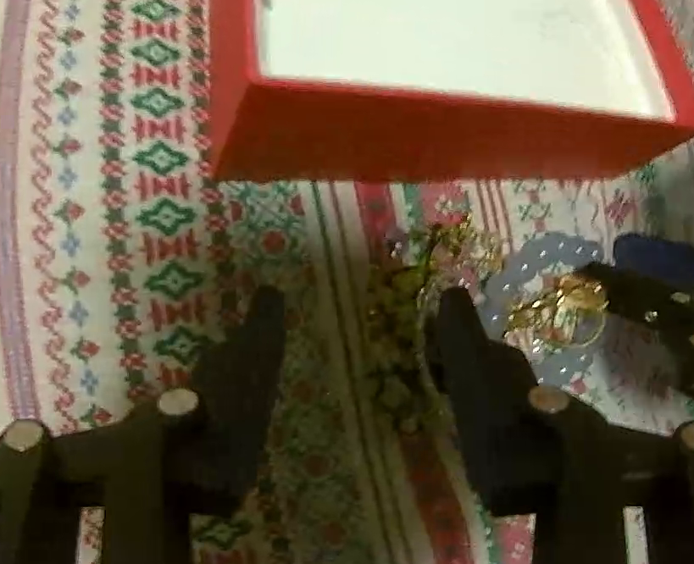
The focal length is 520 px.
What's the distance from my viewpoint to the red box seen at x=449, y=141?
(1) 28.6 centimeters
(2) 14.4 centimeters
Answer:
(2) 14.4 centimeters
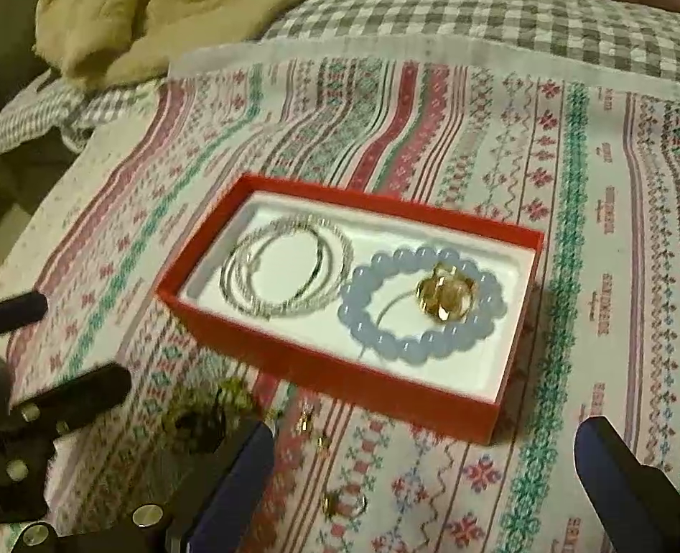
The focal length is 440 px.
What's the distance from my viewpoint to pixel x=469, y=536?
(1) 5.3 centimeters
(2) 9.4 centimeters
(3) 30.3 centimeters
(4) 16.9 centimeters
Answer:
(4) 16.9 centimeters
